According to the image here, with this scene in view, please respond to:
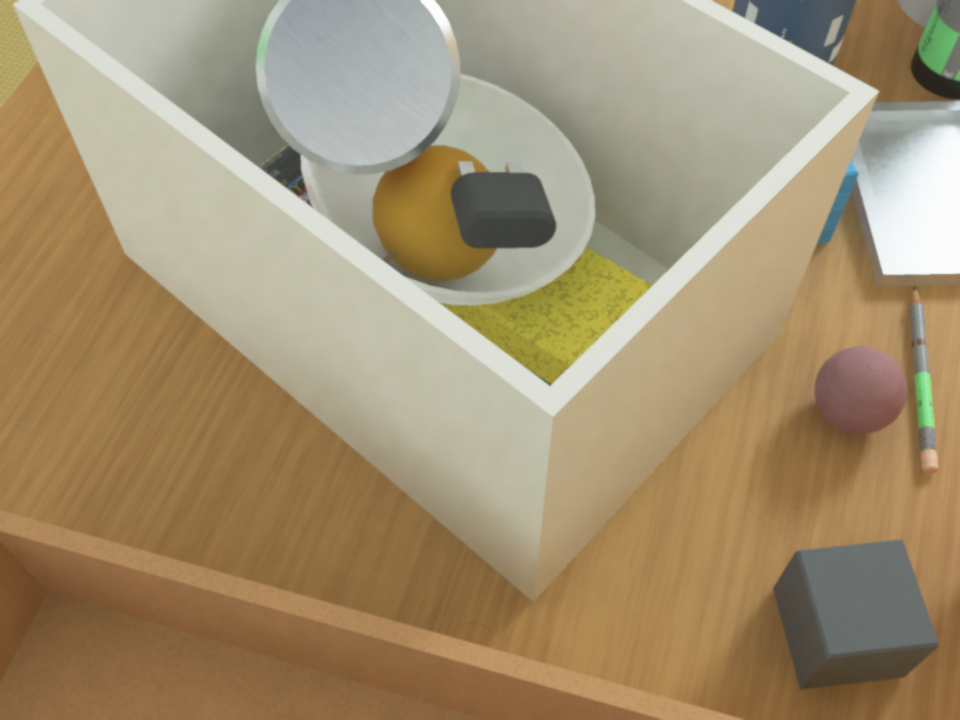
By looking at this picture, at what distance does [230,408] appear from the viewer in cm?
54.7

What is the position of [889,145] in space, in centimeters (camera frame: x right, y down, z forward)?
(24.2, -12.7, 63.9)

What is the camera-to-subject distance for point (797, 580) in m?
0.458

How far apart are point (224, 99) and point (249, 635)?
28.6 cm

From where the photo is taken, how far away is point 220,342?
0.569 metres

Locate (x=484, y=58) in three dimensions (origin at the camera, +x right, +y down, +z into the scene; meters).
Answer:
(0.002, -0.163, 0.583)

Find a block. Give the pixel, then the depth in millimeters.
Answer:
(853, 614), 439 millimeters

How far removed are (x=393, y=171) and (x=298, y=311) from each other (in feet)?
0.266

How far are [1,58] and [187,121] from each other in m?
1.882

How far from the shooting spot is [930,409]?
537 millimetres

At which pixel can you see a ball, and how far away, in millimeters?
(860,390), 506 millimeters

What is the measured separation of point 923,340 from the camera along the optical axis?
22.00 inches

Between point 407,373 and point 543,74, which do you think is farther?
point 543,74

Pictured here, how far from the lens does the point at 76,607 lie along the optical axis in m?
0.488

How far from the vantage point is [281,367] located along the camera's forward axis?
530 mm

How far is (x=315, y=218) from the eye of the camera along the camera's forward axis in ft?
1.291

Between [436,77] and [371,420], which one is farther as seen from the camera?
[371,420]

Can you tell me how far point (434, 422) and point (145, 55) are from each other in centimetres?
24.0

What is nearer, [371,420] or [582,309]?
[371,420]
